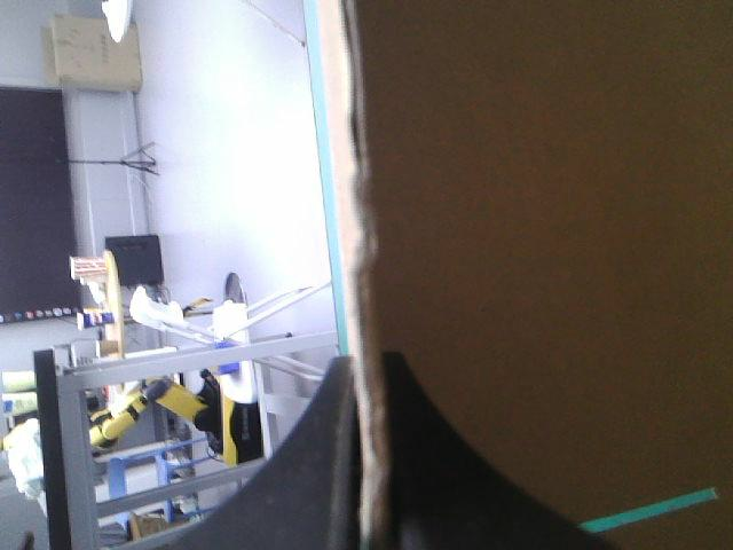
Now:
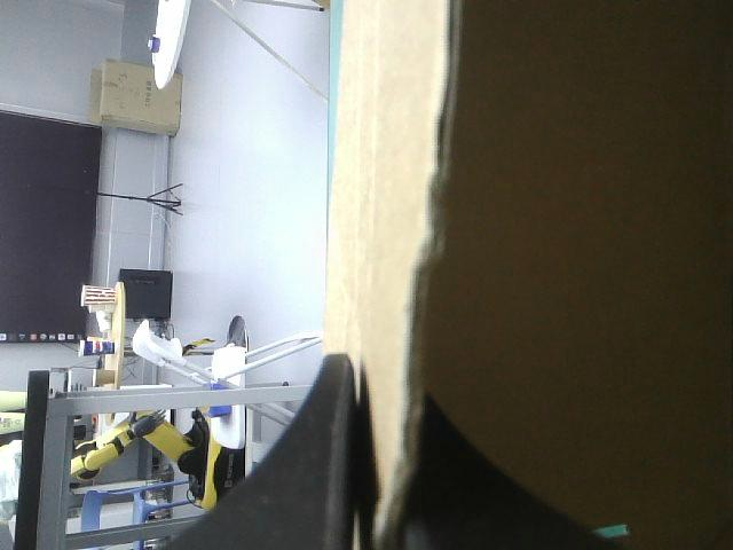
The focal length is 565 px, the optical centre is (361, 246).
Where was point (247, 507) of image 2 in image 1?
on the gripper
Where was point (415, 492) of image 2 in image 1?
on the gripper
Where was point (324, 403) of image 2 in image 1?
on the gripper
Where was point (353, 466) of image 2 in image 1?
on the gripper
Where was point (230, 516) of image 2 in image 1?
on the gripper
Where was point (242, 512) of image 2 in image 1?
on the gripper
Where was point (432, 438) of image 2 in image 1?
on the gripper
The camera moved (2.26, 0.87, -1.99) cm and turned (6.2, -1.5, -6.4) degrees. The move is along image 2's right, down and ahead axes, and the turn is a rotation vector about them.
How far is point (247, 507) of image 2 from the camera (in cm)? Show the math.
Match in image 1: it moves with the camera, so can't triangulate
Depth by eye ~ 6.7 cm
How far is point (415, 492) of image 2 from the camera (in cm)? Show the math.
Match in image 1: it moves with the camera, so can't triangulate
Depth by eye ~ 6.9 cm
